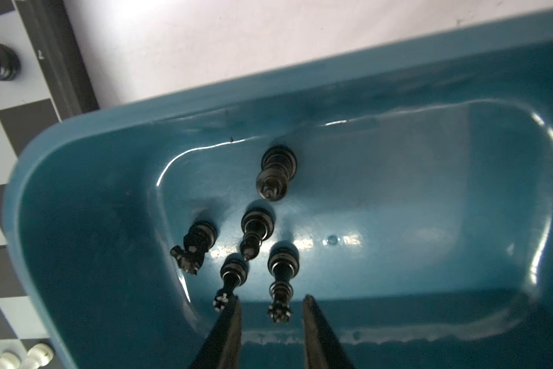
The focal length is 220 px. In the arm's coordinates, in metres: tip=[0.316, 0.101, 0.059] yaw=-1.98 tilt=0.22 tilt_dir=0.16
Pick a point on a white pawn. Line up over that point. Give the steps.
White pawn: at (41, 354)
Going straight down, the gripper lands at: (275, 254)
Error right in the image ≈ -0.169 m
Error up in the image ≈ -0.081 m
Image right, in the arm's axes = (cos(yaw), sin(yaw)) = (cos(-1.98), sin(-1.98)) = (-0.398, -0.917)
Image up, in the arm's axes = (-sin(yaw), cos(yaw)) = (0.917, -0.398)
Move = error right × image right + error up × image up = -0.169 × (-0.398, -0.917) + (-0.081) × (0.917, -0.398) = (-0.007, 0.187) m
Goal = tip + move = (0.316, 0.101) + (-0.007, 0.187) = (0.309, 0.288) m
Length of the move = √((-0.007)² + 0.187²) = 0.187 m
Lined up to begin with (within 0.02 m)? 0.187 ≥ 0.02, so no
